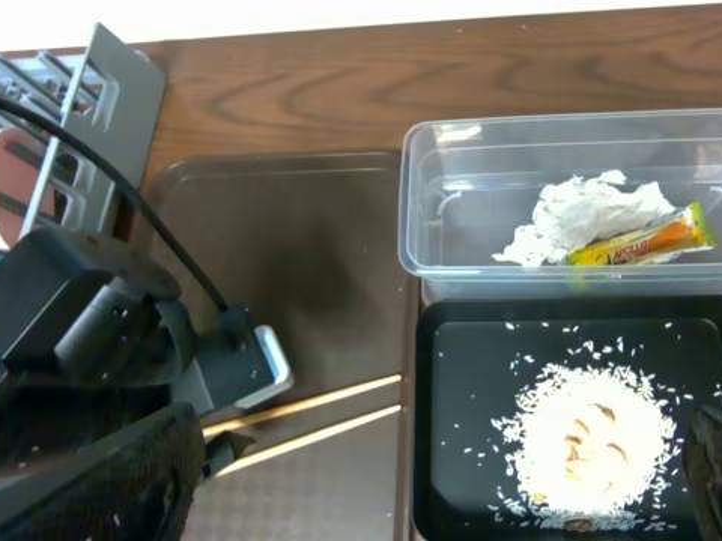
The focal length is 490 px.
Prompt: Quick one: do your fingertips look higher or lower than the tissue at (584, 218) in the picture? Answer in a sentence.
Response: The fingertips are lower in the picture.

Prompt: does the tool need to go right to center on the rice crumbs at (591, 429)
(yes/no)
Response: yes

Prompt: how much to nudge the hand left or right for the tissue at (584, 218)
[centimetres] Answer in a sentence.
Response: The lateral move that lines the hand up with the tissue at (584, 218) is 13.0 centimetres to the right.

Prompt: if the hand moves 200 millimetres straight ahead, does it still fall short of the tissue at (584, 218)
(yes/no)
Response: yes

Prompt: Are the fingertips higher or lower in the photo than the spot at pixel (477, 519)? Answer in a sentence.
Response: The fingertips are higher in the photo.

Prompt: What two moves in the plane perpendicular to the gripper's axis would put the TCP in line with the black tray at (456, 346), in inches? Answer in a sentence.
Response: The sideways and vertical offset from the gripper's axis to the black tray at (456, 346) is 0.6 inches to the right and 6.8 inches down.

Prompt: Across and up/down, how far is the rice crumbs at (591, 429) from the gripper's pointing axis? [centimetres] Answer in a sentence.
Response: To center the rice crumbs at (591, 429) on the tool axis, the gripper moves 12.5 centimetres to the right and 21.3 centimetres down.

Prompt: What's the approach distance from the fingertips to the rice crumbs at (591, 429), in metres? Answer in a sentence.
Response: Depth-wise, along the approach, the rice crumbs at (591, 429) lies in front of the fingers by 0.235 metres.

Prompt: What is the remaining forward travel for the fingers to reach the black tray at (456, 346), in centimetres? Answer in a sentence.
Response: Along the tool axis, the black tray at (456, 346) sits beyond the tool tip by 29.5 centimetres.

